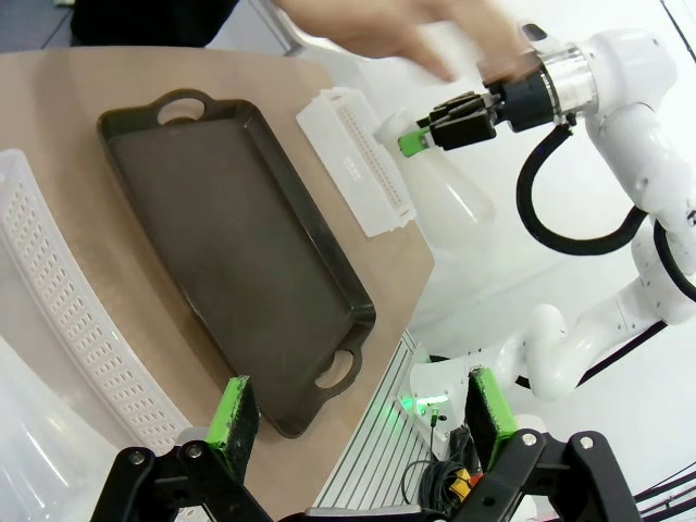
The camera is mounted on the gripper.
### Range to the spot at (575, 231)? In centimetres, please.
131.7

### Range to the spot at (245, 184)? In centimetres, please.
50.6

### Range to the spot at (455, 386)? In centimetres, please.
86.2

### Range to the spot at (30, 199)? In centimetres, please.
20.4

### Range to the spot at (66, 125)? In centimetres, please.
30.9

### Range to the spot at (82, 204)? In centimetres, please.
30.3

